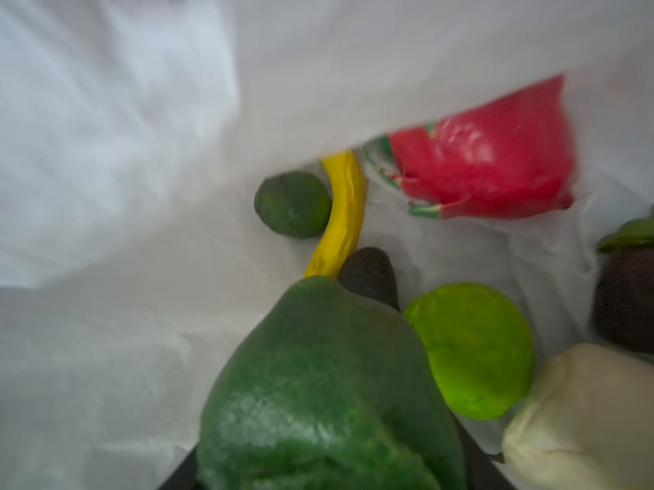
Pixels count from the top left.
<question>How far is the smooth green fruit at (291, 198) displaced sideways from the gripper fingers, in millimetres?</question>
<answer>34 mm to the left</answer>
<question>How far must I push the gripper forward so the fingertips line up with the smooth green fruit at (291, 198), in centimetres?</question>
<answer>15.4 cm</answer>
